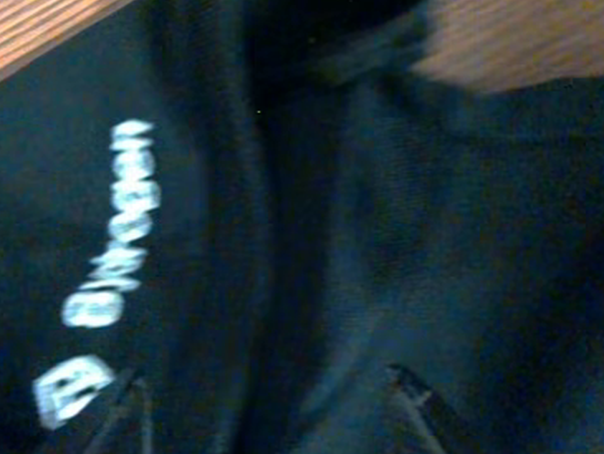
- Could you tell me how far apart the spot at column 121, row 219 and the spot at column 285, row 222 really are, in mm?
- My estimate is 40 mm.
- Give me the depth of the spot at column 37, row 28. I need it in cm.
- Roughly 12.9 cm from the viewpoint.
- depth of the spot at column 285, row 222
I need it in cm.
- I'd say 13.2 cm.
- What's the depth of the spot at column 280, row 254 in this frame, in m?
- The depth is 0.131 m.
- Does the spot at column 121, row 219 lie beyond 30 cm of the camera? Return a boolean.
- False
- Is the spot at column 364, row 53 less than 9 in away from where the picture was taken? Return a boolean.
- True
